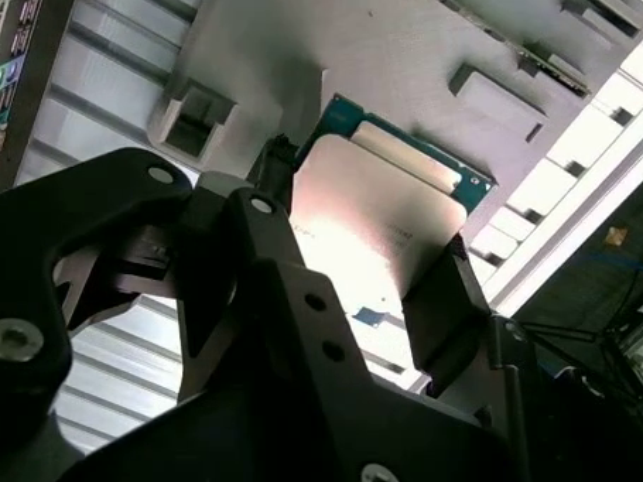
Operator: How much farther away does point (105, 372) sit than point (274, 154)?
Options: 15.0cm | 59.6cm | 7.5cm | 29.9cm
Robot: 29.9cm
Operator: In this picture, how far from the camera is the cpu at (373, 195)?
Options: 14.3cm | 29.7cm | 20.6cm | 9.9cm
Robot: 14.3cm
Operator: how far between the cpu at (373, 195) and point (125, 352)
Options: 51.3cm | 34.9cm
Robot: 34.9cm
